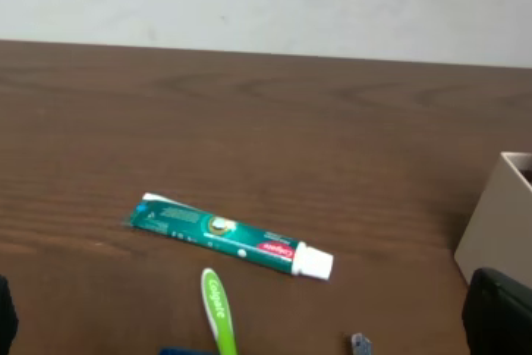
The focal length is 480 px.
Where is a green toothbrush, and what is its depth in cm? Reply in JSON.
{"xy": [213, 289], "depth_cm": 29.2}
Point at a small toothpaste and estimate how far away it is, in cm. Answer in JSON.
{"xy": [163, 216], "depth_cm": 33.6}
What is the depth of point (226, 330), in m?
0.267
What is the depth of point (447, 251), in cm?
34.1
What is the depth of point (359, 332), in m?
0.280
